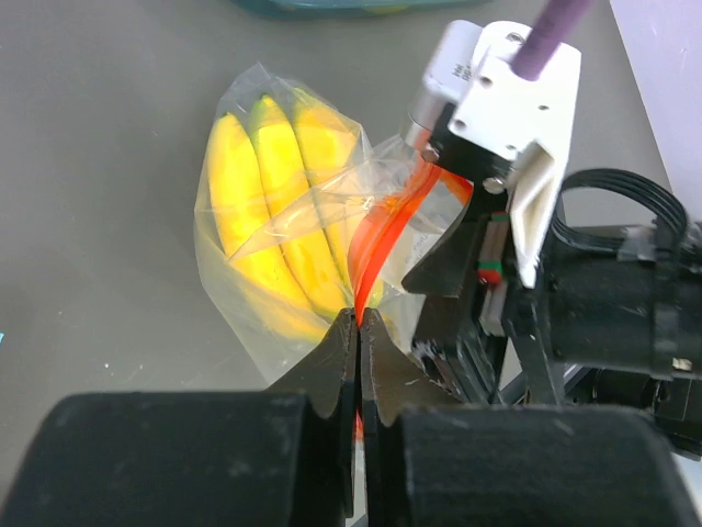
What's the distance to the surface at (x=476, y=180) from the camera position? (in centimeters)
roughly 12.6 centimeters
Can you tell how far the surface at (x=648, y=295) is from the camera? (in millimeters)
roughly 142 millimeters
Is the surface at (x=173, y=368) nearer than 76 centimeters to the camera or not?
yes
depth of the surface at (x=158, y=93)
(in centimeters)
roughly 30.4 centimeters
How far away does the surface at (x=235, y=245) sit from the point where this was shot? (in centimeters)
roughly 30.8 centimeters
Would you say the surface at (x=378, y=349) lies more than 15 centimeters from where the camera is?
no
